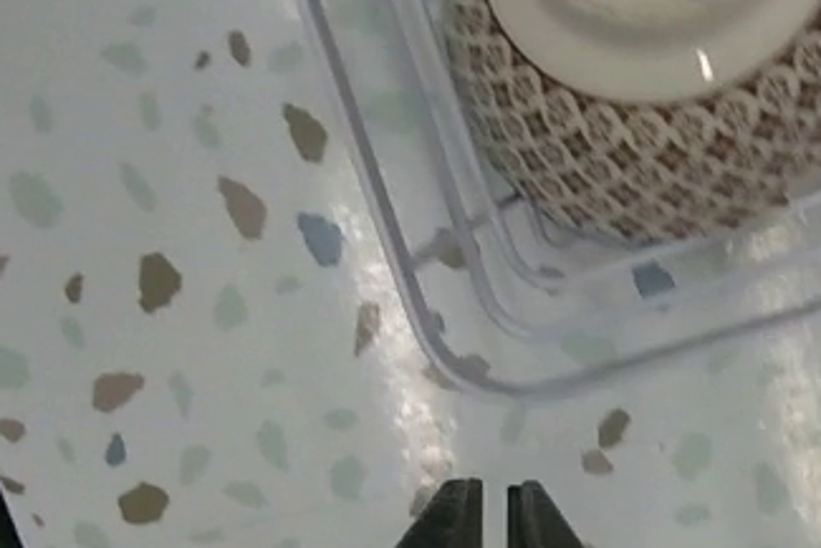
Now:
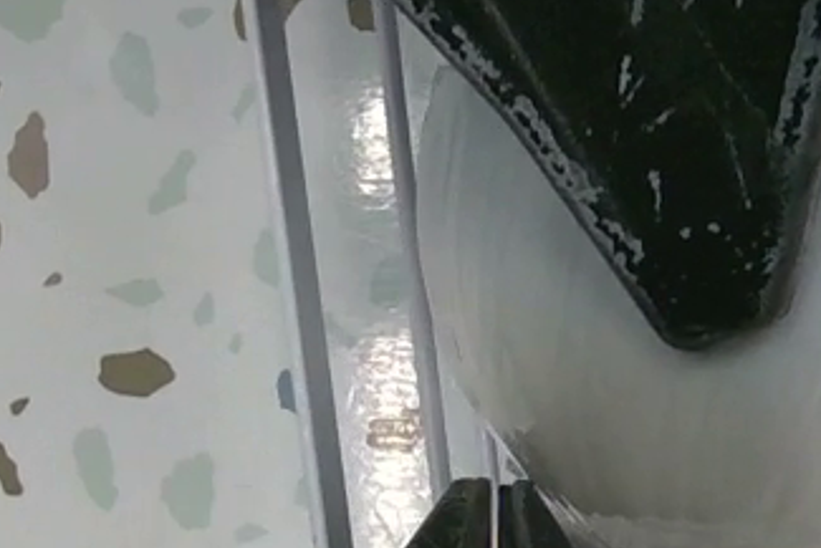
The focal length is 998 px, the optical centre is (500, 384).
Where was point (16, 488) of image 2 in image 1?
out of view
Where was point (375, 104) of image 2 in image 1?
out of view
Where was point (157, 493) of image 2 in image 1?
out of view
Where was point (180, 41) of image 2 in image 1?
out of view
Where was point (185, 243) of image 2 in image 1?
out of view
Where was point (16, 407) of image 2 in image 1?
out of view
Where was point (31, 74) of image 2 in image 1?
out of view
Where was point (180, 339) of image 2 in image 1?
out of view
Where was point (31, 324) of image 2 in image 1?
out of view
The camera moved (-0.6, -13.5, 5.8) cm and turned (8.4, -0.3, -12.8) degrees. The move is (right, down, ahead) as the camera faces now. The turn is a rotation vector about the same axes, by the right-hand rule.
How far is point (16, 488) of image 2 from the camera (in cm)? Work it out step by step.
Same point in image 1: out of view, so can't triangulate
Estimated depth ≈ 26.1 cm
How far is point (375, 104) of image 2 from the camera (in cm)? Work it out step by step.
Same point in image 1: out of view, so can't triangulate
Estimated depth ≈ 23.9 cm
